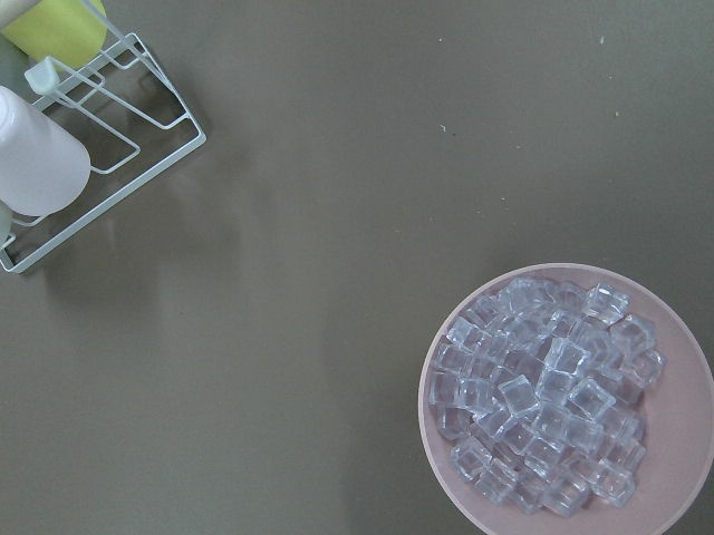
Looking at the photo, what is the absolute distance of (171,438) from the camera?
46.7 centimetres

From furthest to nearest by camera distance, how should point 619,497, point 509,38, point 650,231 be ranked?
point 509,38, point 650,231, point 619,497

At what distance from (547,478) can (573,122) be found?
30.6 centimetres

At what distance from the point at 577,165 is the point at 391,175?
166mm

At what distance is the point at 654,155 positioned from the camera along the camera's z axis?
0.458m

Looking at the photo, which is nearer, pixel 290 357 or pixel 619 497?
pixel 619 497

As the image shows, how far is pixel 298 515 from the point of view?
0.449 metres

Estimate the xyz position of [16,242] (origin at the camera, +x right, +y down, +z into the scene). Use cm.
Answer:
(-33.1, -2.7, 50.1)

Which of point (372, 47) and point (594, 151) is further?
point (372, 47)

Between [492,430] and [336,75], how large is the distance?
0.346m

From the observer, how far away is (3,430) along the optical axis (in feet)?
1.579

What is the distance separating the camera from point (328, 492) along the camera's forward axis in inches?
17.68

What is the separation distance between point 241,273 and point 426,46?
275 mm

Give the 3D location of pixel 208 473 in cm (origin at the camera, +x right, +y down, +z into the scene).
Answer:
(-13.3, 18.0, 46.0)

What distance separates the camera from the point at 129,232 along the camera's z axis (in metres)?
0.494

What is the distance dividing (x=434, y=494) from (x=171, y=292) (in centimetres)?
29.6

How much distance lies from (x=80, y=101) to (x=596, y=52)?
1.603 ft

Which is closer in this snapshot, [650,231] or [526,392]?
[526,392]

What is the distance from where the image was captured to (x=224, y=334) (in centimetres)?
47.4

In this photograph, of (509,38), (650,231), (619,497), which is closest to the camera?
(619,497)

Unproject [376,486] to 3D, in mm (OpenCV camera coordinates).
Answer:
(16, 186, 446)

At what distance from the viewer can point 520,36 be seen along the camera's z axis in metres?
0.482

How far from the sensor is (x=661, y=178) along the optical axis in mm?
455
